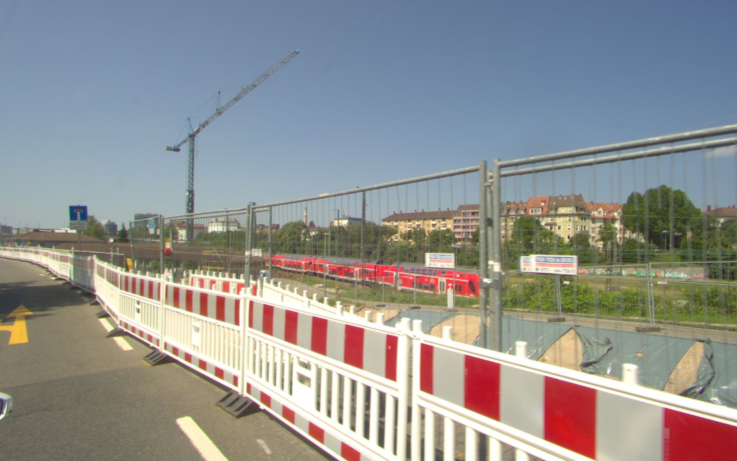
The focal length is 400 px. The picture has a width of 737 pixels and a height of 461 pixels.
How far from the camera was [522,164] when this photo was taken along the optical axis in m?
2.19

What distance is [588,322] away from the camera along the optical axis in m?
15.4

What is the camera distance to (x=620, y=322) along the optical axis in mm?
12984

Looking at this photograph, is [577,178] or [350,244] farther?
[350,244]

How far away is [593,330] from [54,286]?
18152mm

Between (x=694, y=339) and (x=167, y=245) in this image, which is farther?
(x=694, y=339)

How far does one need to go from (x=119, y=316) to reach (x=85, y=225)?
1207 cm

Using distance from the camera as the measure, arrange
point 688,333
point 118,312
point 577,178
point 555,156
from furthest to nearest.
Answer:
point 688,333
point 118,312
point 577,178
point 555,156

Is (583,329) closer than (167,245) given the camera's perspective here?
No

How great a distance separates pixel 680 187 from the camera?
166 centimetres

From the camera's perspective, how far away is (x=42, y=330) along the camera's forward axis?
6.97 metres

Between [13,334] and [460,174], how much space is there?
8041 mm

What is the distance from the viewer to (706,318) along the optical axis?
14.7m

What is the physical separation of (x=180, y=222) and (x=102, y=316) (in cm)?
325

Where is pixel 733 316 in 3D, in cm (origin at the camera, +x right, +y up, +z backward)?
(1434, -325, -1566)

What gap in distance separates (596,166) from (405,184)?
1.18m

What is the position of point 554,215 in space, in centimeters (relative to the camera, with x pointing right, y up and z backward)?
(100, 8, -214)

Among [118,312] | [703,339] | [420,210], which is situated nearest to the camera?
[420,210]

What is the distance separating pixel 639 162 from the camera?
1.98m

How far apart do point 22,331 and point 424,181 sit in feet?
26.1

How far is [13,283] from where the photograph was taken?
14.7 m

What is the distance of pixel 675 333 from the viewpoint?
11886 millimetres

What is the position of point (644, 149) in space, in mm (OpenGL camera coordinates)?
(1222, 344, -1783)
